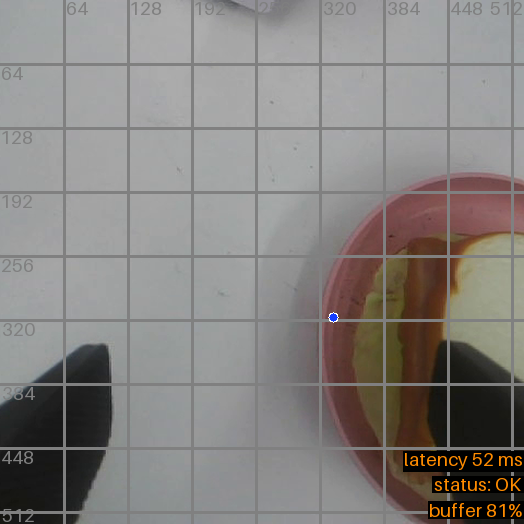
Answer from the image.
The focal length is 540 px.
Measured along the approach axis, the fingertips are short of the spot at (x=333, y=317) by 18.0 centimeters.
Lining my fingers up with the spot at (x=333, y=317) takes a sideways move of 4.0 centimeters to the right.
